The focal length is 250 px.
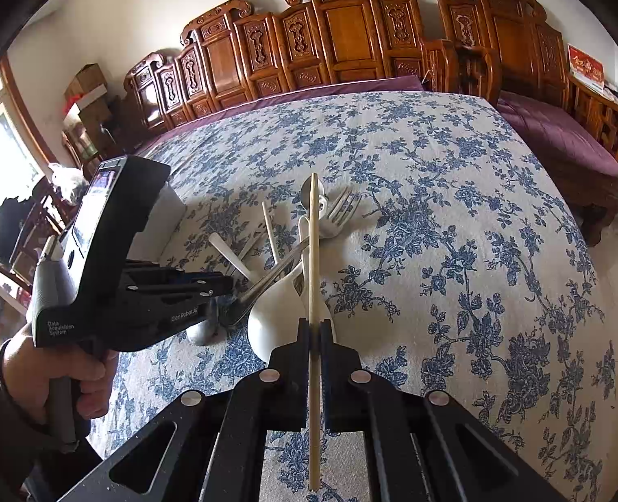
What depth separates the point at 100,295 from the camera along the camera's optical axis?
0.09 metres

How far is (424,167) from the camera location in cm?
28.0

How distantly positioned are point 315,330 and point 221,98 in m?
1.53

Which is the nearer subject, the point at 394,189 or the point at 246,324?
the point at 246,324

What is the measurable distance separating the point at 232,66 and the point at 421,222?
55.41 inches

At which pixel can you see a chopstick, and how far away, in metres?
(314, 276), 0.139 metres

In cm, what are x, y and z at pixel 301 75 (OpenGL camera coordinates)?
(-4.2, 88.2, -103.0)

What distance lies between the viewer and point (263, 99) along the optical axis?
1.09m

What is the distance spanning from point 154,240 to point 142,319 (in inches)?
9.04

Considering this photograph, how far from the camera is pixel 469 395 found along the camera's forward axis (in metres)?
0.12

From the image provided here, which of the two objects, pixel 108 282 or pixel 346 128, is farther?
pixel 346 128

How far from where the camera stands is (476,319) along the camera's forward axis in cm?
15.6

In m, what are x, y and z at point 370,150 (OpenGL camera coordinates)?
(0.086, 0.144, -0.330)

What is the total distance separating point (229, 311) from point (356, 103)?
48.8 cm

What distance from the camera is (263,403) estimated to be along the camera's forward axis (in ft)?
0.22

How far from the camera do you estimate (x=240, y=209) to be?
0.32 metres

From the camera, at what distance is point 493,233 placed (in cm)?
19.7

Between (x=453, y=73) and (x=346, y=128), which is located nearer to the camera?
(x=346, y=128)
